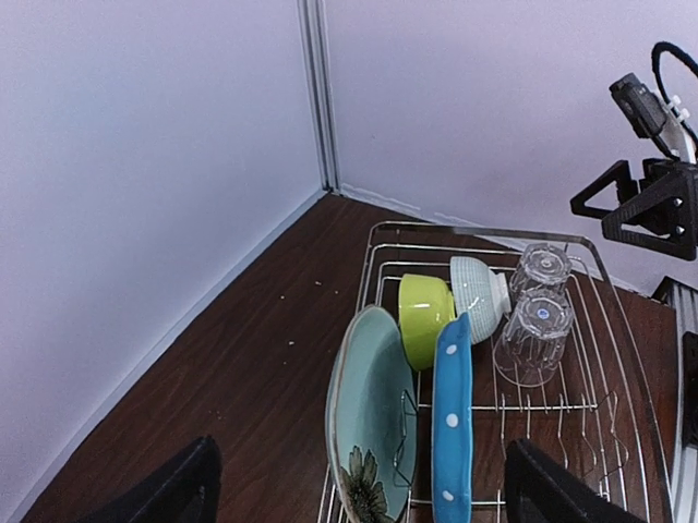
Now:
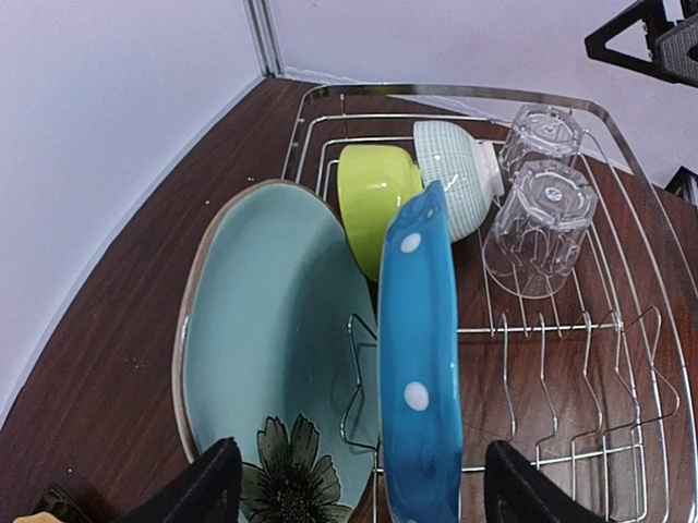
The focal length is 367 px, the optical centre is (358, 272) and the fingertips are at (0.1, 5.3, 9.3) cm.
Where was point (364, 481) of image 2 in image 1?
[401, 505]
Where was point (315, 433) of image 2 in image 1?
[375, 464]
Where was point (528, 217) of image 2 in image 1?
[525, 329]
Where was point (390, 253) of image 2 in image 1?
[440, 353]
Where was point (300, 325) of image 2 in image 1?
[372, 394]
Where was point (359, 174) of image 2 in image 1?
[413, 297]
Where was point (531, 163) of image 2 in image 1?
[530, 291]
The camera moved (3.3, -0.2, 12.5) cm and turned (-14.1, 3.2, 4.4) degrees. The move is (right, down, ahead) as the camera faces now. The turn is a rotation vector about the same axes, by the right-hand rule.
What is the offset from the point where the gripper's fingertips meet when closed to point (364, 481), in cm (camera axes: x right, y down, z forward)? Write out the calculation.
Match in image 1: (401, 505)
Lens distortion: too large to triangulate
Estimated depth ≈ 22.5 cm
Right of the camera ≈ 0.4 cm
Down from the camera ≈ 14.4 cm
From the fingertips = (right, down, depth) − fingertips = (0.4, 14.4, 22.5) − (0.1, 5.3, 9.3) = (0.3, 9.1, 13.2) cm
Between the fingers? no
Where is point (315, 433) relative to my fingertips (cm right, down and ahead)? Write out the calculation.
Match in image 1: (375, 464)
Lens distortion: too large to triangulate
Estimated depth ≈ 19.8 cm
Right of the camera ≈ -2.5 cm
Down from the camera ≈ 9.3 cm
From the fingertips = (right, down, depth) − fingertips = (-2.5, 9.3, 19.8) − (0.1, 5.3, 9.3) = (-2.6, 4.0, 10.5) cm
Between the fingers? no
